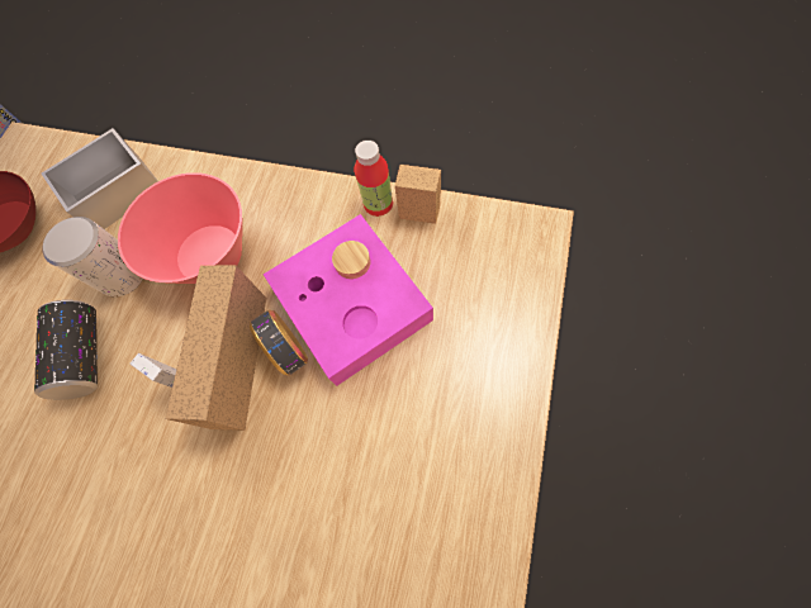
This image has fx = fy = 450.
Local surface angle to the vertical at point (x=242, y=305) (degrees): 0
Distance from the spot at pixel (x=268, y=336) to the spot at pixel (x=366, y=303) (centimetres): 13.0
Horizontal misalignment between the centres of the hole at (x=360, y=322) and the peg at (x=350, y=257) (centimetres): 8.7
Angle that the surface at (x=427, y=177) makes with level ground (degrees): 0
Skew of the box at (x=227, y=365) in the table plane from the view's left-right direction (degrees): 88
